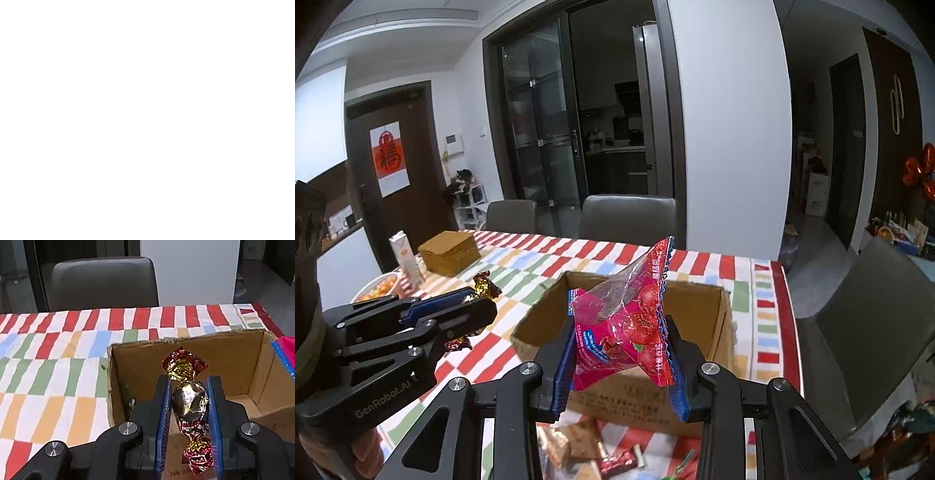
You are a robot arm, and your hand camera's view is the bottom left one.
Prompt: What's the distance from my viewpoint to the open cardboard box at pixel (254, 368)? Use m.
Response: It's roughly 0.376 m from the lens.

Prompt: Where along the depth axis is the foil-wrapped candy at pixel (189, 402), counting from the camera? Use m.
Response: 0.112 m from the camera.

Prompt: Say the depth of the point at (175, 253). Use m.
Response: Estimated at 1.310 m.

